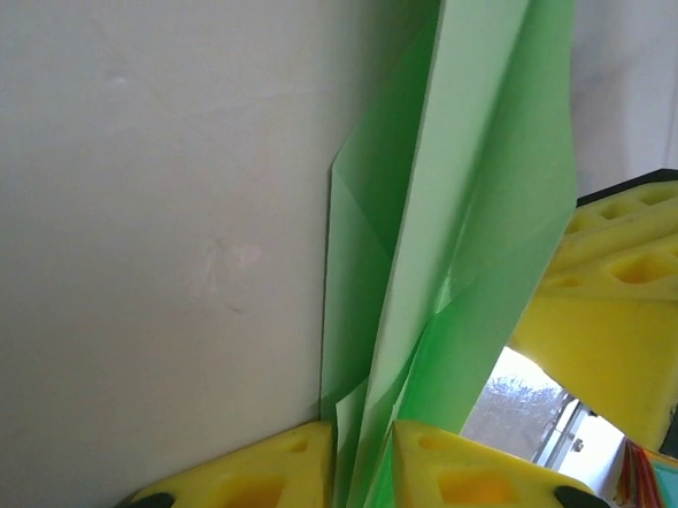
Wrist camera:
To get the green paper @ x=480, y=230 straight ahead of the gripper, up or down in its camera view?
up
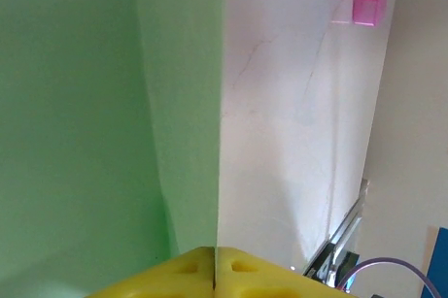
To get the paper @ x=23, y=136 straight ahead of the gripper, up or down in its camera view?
up
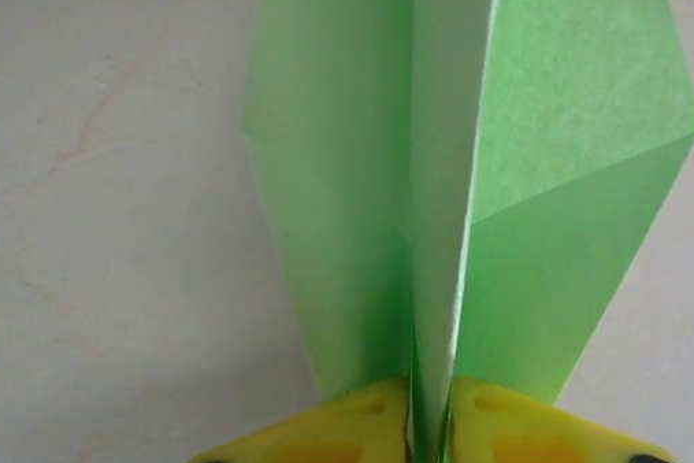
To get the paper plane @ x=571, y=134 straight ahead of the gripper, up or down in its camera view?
up
